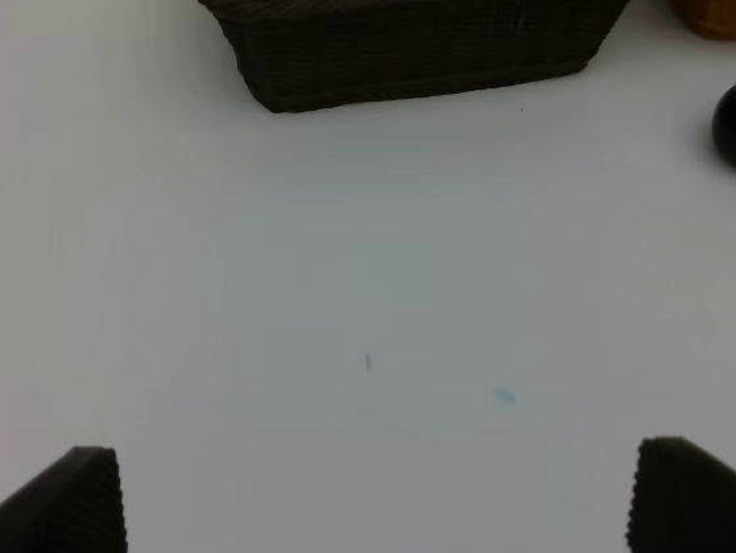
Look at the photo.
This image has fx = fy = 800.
(1) Which one's nearer, the spot at (302, 442) or the spot at (318, 217)?
Solution: the spot at (302, 442)
(2) How far off is the spot at (537, 258) from whoever took this picture (cm)?
Solution: approx. 45.4 cm
(3) Please report the distance between the lens and the spot at (497, 162). Answer in cm.
Solution: approx. 49.9 cm
